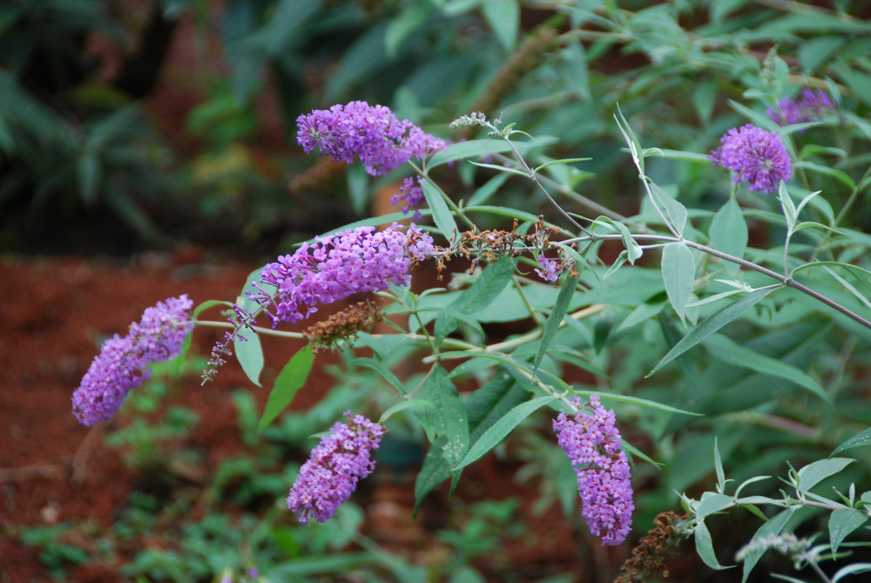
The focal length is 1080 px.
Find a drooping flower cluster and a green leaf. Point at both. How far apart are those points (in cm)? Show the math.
Drooping flower cluster: at (326, 277), depth ≈ 70.3 cm
Green leaf: at (712, 325), depth ≈ 71.7 cm
Offset in the image plane ≈ 25.7 cm
Depth offset = 71.7 − 70.3 = 1.4 cm
Total distance = √(offset in the image plane² + depth offset²) = √(25.7² + 1.4²) = 25.7 cm
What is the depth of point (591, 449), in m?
0.716
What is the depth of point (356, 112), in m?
0.773
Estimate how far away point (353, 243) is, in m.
0.710
